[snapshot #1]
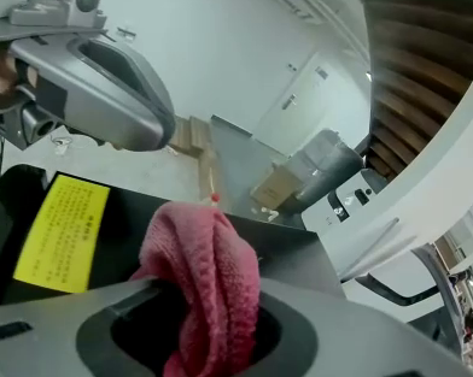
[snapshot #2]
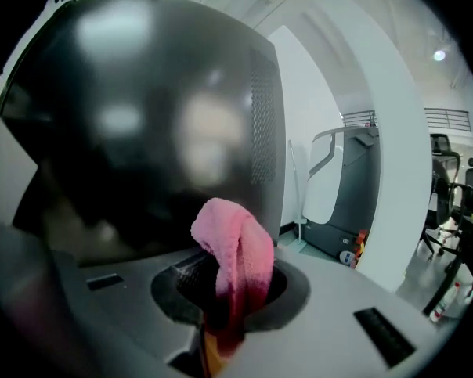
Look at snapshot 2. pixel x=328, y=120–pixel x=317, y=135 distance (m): 1.55
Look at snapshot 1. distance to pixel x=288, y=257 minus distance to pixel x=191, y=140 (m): -2.23
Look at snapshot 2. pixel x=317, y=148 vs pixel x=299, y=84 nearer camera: pixel x=317, y=148
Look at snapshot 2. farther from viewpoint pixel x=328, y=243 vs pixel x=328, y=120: pixel x=328, y=120
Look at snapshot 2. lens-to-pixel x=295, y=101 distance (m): 1.14
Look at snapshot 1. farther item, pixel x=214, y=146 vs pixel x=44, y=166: pixel x=214, y=146
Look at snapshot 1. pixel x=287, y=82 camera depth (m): 2.99
